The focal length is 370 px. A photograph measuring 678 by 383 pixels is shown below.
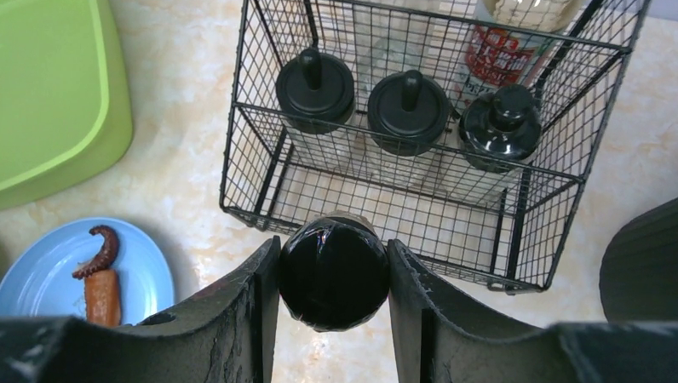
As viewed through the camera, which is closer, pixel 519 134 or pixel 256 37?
pixel 519 134

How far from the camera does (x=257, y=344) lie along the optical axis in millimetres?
94

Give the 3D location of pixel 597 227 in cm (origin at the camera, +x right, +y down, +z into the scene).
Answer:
(27.0, 3.8, 37.5)

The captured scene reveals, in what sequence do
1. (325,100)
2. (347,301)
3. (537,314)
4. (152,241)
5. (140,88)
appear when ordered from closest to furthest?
(347,301) → (325,100) → (537,314) → (152,241) → (140,88)

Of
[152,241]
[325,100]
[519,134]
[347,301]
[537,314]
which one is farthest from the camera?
[152,241]

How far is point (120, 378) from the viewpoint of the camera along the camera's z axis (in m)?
0.043

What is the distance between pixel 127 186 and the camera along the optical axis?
1.450ft

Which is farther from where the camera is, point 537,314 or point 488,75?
point 537,314

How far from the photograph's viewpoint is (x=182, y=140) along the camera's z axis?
0.453 m

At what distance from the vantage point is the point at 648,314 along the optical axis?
288 mm

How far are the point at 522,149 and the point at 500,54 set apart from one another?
0.229 feet

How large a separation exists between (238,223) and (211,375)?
1.195 feet

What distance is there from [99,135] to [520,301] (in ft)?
1.507

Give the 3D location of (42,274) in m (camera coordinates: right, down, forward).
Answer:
(-0.329, 0.092, 0.409)

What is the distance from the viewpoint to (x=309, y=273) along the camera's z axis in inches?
4.98

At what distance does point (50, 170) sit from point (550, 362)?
1.499 ft

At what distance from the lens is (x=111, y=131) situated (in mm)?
400

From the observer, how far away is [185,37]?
0.499 m

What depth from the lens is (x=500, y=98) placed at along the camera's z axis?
0.238 meters

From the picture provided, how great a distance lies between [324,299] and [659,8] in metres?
0.555

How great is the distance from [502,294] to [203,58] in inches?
18.03

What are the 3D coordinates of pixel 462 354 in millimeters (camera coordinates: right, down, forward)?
(19, 25, 55)

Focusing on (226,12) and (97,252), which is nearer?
(97,252)
